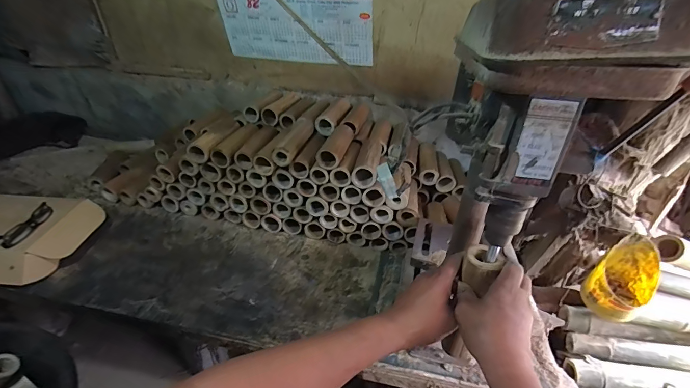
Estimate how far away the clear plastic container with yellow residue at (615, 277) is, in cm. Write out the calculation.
Edges: (654, 242), (596, 315)
Actual size ≈ 17.0 cm
Size in the image = √((654 − 596)² + (315 − 242)²) = 93 px
Focal length ≈ 330 px
Depth = focal length × actual size ÷ size in the image = 330 × 17.0 ÷ 93 = 60.3 cm
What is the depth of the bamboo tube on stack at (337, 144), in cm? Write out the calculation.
Edges: (349, 126), (321, 167)
Actual size ≈ 12.6 cm
Size in the image = √((349 − 321)² + (167 − 126)²) = 50 px
Depth = focal length × actual size ÷ size in the image = 330 × 12.6 ÷ 50 = 83.2 cm
